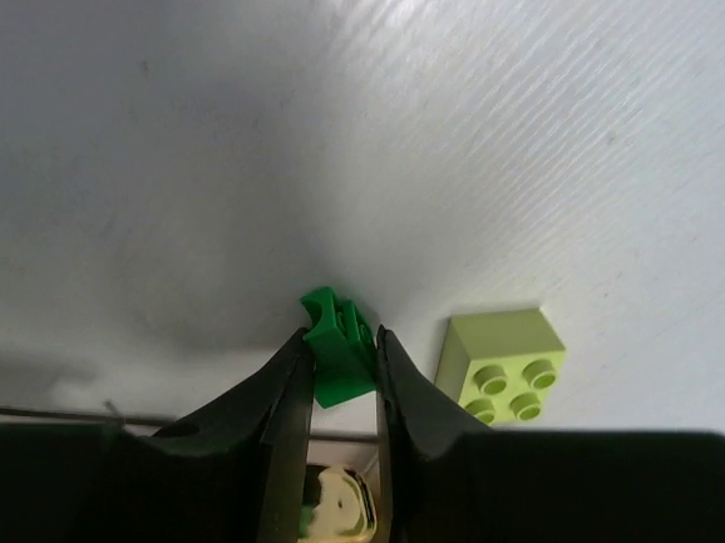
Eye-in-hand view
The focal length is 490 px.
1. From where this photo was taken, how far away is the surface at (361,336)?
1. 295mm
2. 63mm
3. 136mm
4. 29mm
3.
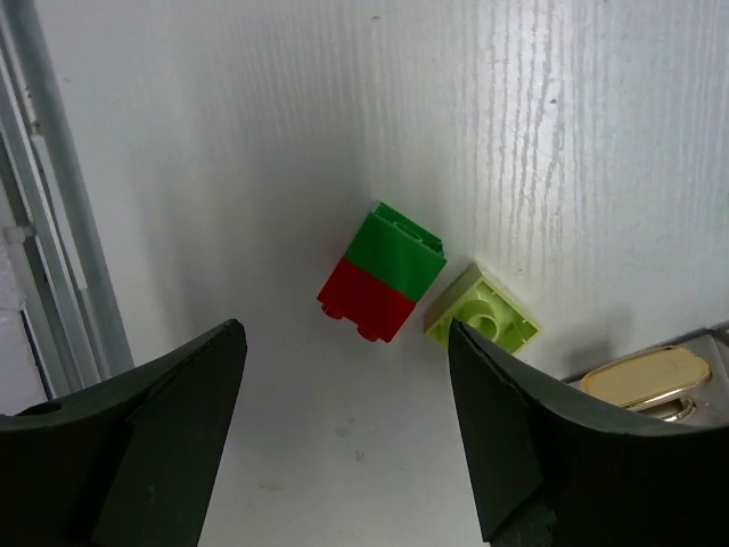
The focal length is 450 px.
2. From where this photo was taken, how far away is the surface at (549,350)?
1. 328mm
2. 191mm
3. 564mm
2.
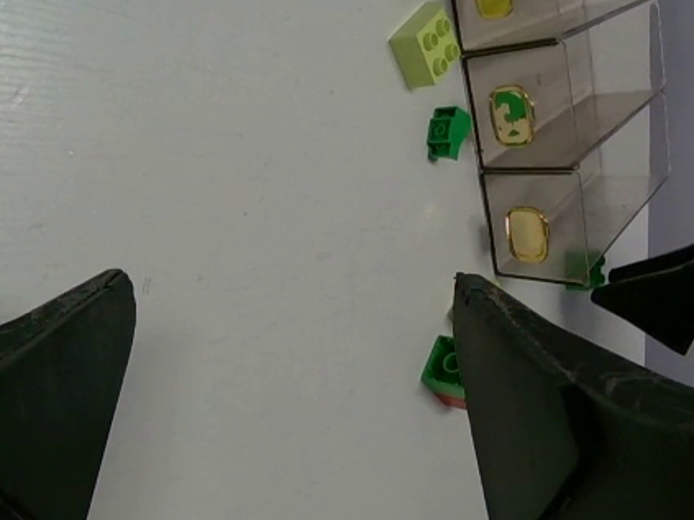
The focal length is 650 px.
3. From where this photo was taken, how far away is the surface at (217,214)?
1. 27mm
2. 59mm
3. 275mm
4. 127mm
3.
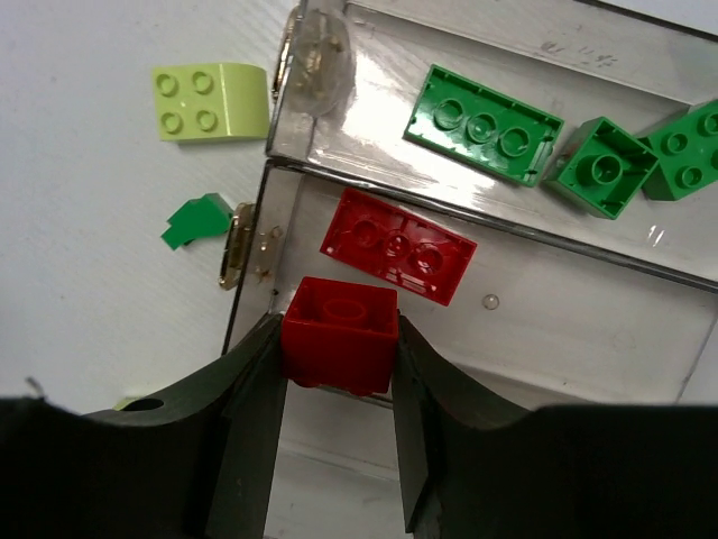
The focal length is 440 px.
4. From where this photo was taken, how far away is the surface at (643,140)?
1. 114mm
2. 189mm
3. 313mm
2.
